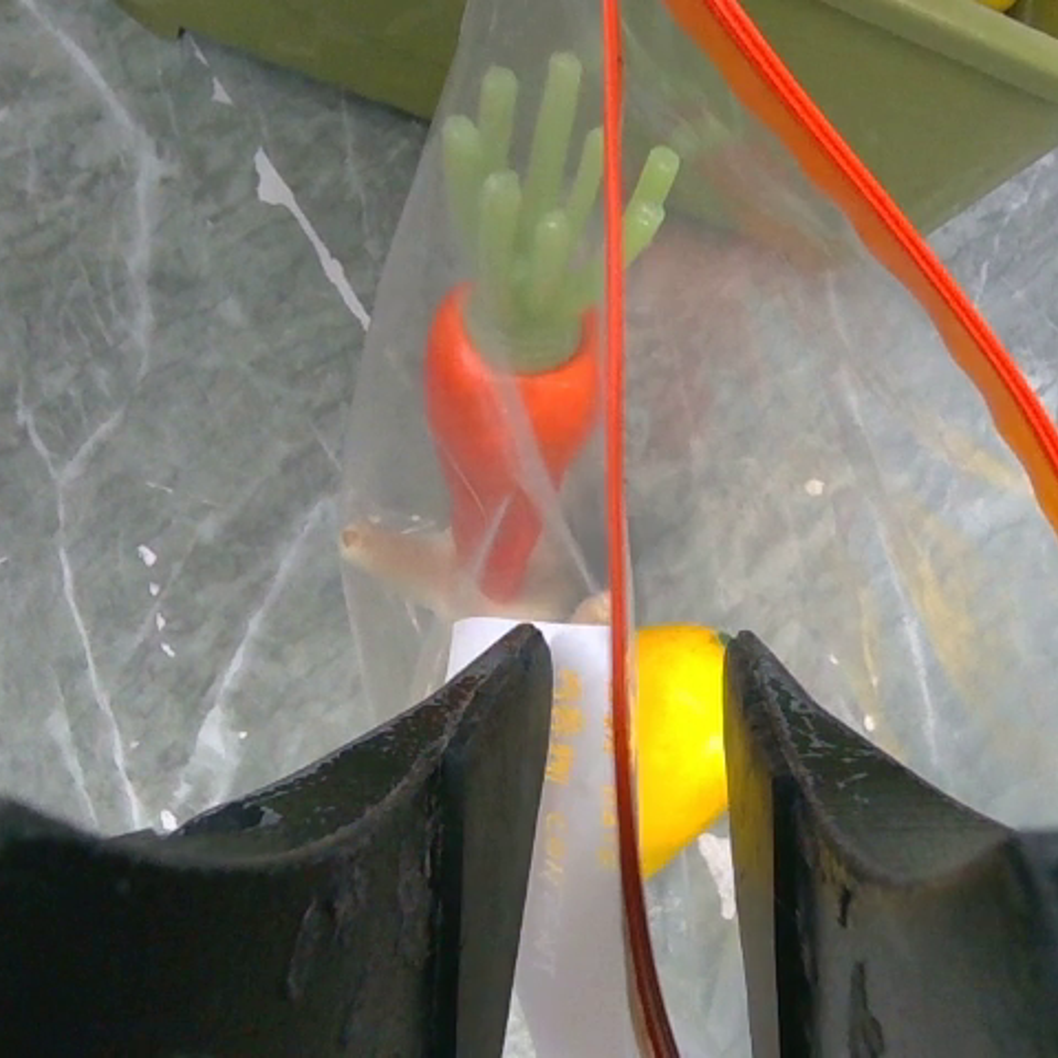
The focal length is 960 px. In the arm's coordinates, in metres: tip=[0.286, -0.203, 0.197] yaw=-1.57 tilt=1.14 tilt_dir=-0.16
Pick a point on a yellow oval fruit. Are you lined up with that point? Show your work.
Yellow oval fruit: pixel (677, 649)
Going straight down, the gripper lands at: (480, 703)
Error right in the picture ≈ 0.039 m
Error up in the picture ≈ 0.010 m
Picture right, in the arm's axes = (cos(yaw), sin(yaw)) = (cos(-1.57), sin(-1.57)) = (0.001, -1.000)
Picture up, in the arm's axes = (-sin(yaw), cos(yaw)) = (1.000, 0.001)
Move = error right * picture right + error up * picture up = 0.039 * (0.001, -1.000) + 0.010 * (1.000, 0.001) = (0.010, -0.039) m
New position = tip + move = (0.286, -0.203) + (0.010, -0.039) = (0.296, -0.242) m
Length of the move = sqrt(0.010^2 + (-0.039)^2) = 0.040 m
Lined up (within 0.02 m)? 0.040 >= 0.02, so no
